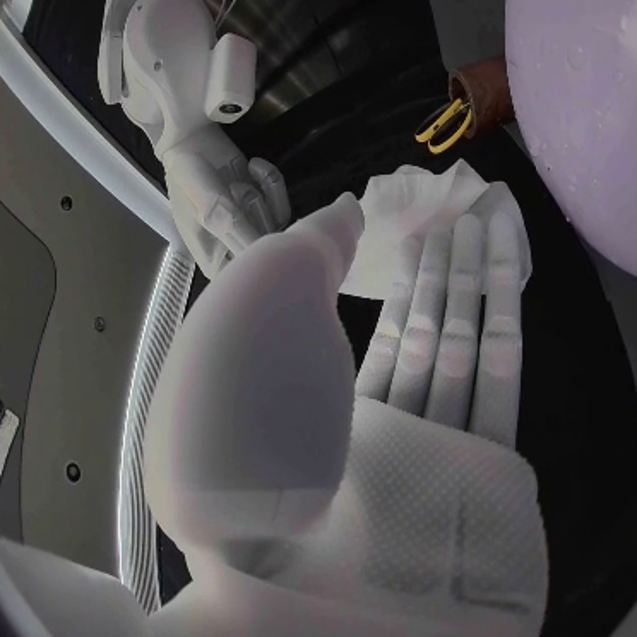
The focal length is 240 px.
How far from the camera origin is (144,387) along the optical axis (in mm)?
1122

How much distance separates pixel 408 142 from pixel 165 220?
1443 mm

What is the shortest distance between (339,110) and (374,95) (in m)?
0.181

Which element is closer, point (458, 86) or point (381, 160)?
point (458, 86)

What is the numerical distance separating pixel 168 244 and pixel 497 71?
166.6 centimetres

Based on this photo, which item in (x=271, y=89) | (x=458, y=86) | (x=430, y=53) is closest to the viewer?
(x=458, y=86)

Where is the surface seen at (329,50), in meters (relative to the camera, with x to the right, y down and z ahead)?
(0.034, -0.971, 0.767)

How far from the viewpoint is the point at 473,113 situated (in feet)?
0.657

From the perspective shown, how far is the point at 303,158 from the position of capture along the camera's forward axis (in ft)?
3.388

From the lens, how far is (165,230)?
4.148 feet

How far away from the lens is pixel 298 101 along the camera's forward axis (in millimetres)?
974

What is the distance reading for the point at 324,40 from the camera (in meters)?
0.729

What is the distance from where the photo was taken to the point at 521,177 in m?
0.269

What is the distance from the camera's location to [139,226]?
1.118 metres

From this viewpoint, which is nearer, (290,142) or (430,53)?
(430,53)

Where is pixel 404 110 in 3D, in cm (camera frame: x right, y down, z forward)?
(35.6, -69.4, 76.3)

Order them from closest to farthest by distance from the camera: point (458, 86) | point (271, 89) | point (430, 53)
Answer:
point (458, 86)
point (430, 53)
point (271, 89)

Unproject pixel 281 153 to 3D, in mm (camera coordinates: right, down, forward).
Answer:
(-212, -722, 1132)

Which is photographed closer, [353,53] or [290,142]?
[353,53]

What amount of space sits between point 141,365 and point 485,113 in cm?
160.4

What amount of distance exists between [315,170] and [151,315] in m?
1.158

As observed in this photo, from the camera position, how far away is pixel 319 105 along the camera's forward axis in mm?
964

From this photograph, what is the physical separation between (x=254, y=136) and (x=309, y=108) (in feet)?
1.133
